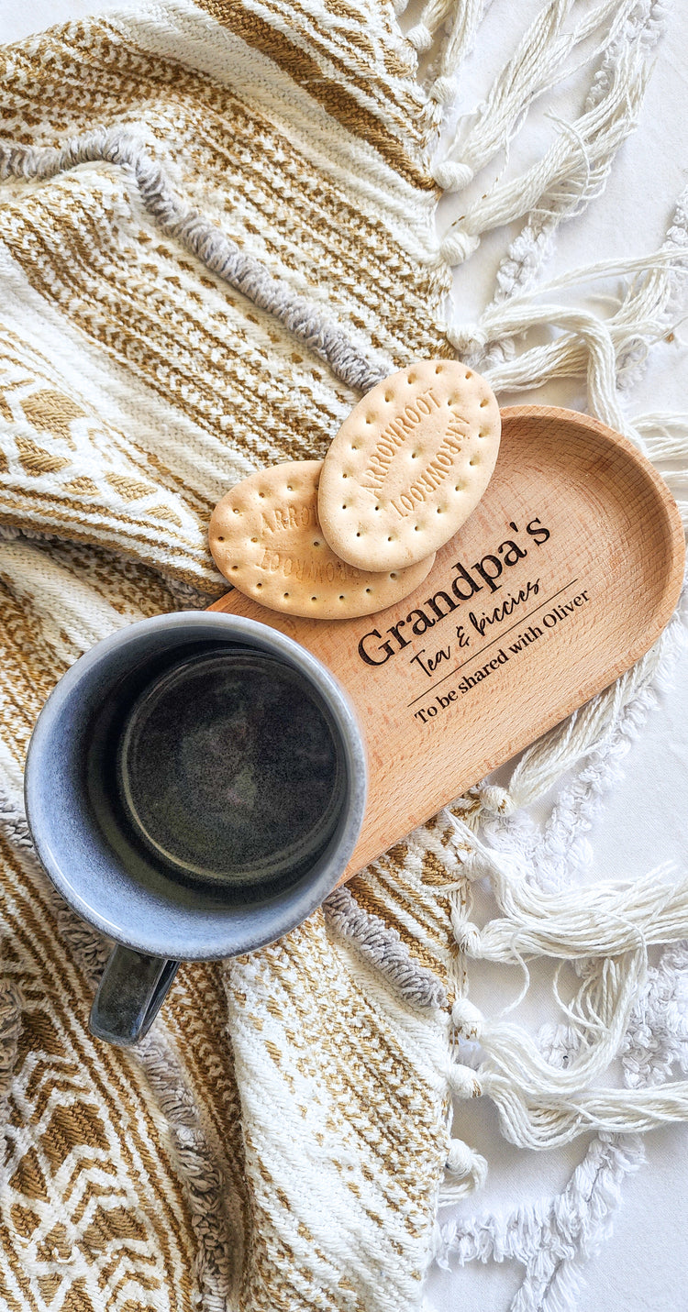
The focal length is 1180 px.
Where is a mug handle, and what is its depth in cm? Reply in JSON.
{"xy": [128, 995], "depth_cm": 30.2}
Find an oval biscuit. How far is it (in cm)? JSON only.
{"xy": [295, 550], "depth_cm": 36.3}
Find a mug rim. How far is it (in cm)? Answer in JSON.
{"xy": [247, 915], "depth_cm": 31.1}
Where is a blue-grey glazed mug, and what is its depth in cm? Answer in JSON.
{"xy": [191, 797], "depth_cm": 34.5}
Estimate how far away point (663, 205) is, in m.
0.392
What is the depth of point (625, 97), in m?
0.386
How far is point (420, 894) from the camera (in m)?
0.386
